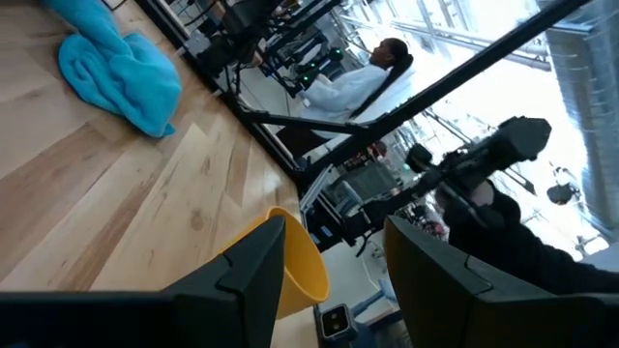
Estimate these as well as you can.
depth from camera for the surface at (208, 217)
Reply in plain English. The surface at (208, 217) sits about 1.3 feet away.
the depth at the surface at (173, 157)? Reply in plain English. Estimated at 1.4 feet.
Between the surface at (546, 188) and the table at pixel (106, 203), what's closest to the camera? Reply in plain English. The nearer one is the table at pixel (106, 203).
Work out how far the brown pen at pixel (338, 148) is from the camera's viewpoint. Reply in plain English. I can't answer that: there isn't a brown pen in the photo.
